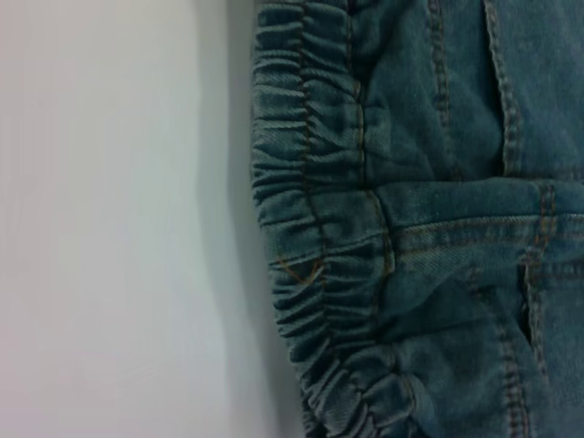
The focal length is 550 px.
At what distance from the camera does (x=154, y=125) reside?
0.18 m

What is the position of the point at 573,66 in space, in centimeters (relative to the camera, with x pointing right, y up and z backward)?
(15.1, 8.2, -29.4)

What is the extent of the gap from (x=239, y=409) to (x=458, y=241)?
105 millimetres

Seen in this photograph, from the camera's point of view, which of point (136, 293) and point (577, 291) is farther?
point (577, 291)

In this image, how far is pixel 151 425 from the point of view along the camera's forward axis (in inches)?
6.65

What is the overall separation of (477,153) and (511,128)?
25 millimetres

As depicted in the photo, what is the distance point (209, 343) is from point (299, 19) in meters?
0.12

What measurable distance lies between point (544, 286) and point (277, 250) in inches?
5.68

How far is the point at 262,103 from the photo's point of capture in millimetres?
188

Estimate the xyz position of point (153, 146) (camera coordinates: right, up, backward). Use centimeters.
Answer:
(-4.2, 2.4, -17.8)

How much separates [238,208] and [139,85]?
2.01 inches

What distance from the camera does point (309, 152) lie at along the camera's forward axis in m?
0.19

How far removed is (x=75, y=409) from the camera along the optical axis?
0.519ft

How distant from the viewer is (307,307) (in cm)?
19.2

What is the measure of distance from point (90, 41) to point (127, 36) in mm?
12

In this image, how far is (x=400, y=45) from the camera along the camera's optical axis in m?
0.22

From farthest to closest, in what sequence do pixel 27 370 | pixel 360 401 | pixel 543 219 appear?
pixel 543 219 → pixel 360 401 → pixel 27 370

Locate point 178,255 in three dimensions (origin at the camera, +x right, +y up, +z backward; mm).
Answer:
(-34, -11, -178)

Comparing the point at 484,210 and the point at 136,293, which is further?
the point at 484,210

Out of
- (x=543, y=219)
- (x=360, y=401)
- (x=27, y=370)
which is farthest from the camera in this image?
(x=543, y=219)

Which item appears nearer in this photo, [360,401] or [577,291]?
[360,401]

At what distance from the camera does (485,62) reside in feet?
0.85

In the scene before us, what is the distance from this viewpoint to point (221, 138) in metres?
0.19
